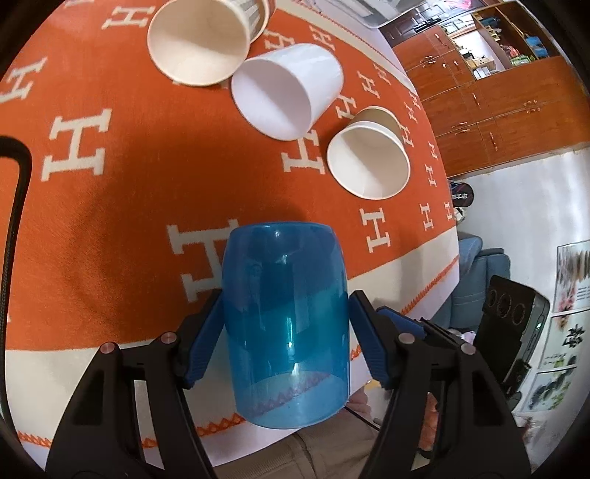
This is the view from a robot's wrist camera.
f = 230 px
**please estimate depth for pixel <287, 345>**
Roughly 3.4 inches from the viewpoint.

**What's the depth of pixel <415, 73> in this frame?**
Roughly 55.2 inches.

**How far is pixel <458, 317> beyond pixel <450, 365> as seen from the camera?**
51.2 inches.

